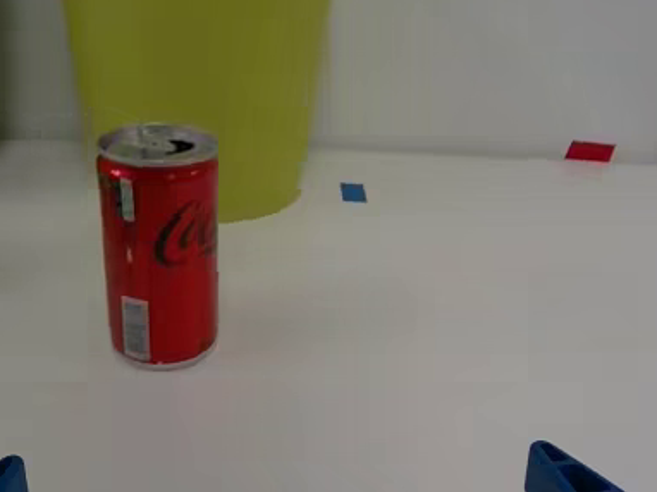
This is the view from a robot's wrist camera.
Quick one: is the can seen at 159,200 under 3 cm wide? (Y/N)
N.
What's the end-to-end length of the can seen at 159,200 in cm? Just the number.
11
